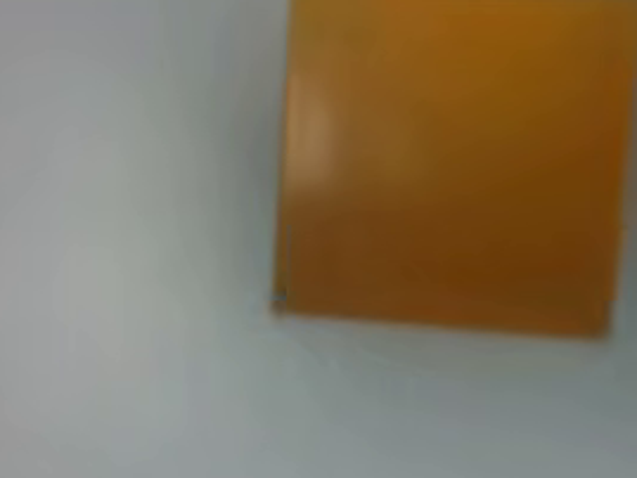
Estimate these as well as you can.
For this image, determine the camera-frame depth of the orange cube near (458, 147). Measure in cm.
Approximately 15.8 cm.
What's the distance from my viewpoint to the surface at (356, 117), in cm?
Approximately 15.9 cm.
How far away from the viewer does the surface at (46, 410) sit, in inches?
Estimated at 7.5 in.
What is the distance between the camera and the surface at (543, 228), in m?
The depth is 0.158 m.
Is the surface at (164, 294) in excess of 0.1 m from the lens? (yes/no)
yes
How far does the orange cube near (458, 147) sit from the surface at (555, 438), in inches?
It's about 1.9 in.
